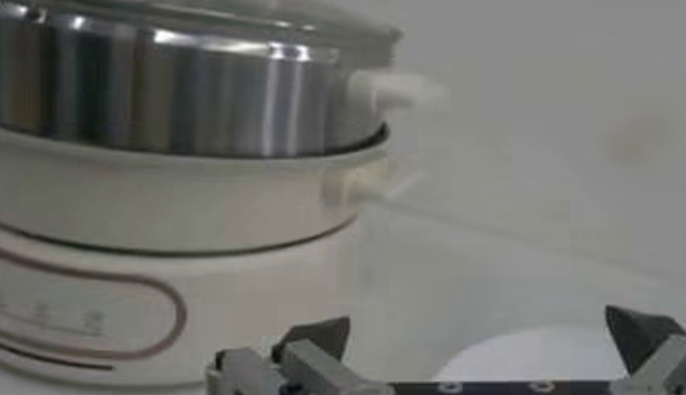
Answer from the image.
[request] Would you say point (x=251, y=112) is behind point (x=478, y=347), depth-wise, from the camera's view? True or false?
[reply] false
[request] Would you say point (x=382, y=108) is behind point (x=631, y=137), depth-wise, from the camera's view? True or false?
[reply] false
[request] Check whether the distance from the camera to point (x=272, y=293) is below 20 inches. True or false?
[reply] true
[request] distance from camera to point (x=234, y=143) (inches)? Number only.
[reply] 14.0
[request] What's the depth to point (x=263, y=338) (inches)? Number only.
[reply] 16.0
[request] Say how far point (x=251, y=112) is from point (x=382, y=108). (in inches) Number only.
[reply] 3.2
